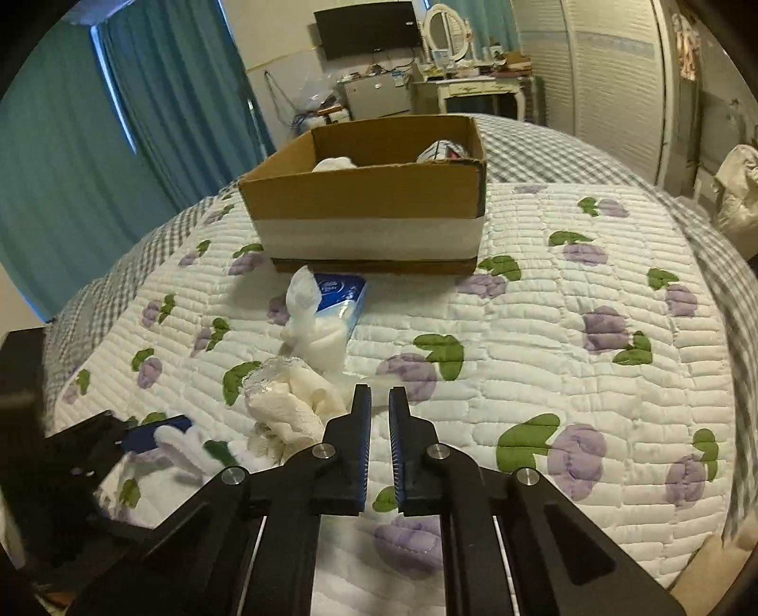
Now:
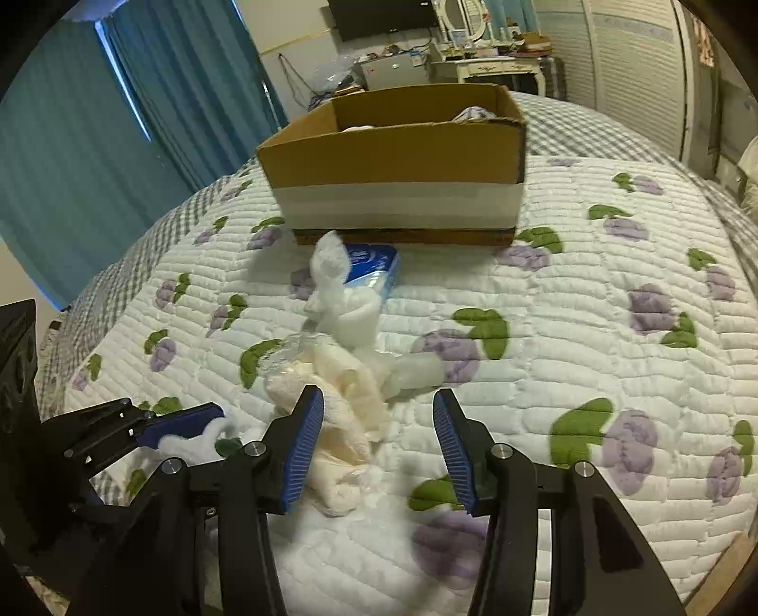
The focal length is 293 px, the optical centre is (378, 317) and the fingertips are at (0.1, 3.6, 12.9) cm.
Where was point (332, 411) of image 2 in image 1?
[306, 424]
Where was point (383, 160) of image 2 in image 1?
[353, 198]
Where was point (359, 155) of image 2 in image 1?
[333, 192]
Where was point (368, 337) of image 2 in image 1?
[336, 361]
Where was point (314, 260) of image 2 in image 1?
[288, 293]
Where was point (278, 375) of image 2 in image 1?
[258, 393]
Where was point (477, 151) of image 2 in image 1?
[439, 190]
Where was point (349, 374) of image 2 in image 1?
[319, 393]
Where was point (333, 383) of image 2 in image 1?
[306, 401]
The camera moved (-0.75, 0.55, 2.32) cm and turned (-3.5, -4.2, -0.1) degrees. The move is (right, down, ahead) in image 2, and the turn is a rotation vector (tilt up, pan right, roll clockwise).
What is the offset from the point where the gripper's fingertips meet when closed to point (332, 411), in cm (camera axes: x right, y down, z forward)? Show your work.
Match in image 1: (306, 424)
Lens distortion: small
Without the rotation = (306, 424) rotated by (3.5, 4.2, 0.1) degrees = (329, 403)
Parallax in y = 403 − 411 = -8 px, too small to triangulate
Depth by eye ≈ 12.4 cm
Right of the camera = (x − centre x) × depth / focal length = (332 − 378) × 12.4 / 293 = -1.9 cm
Down from the camera = (y − centre y) × depth / focal length = (411 − 317) × 12.4 / 293 = 4.0 cm
Offset = (right, down, depth) − fingertips = (-1.9, 4.0, 12.4) − (0.1, 3.6, 12.9) = (-2.0, 0.4, -0.5) cm
Is that point where the fingertips would close? maybe
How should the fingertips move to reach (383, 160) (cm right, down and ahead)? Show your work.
Match in image 1: (353, 198)
Lens distortion: too large to triangulate
Depth by eye ≈ 18.7 cm
Right of the camera ≈ 0.3 cm
Down from the camera ≈ -11.2 cm
Offset = (right, down, depth) − fingertips = (0.3, -11.2, 18.7) − (0.1, 3.6, 12.9) = (0.2, -14.8, 5.8) cm
Is that point where the fingertips would close? no
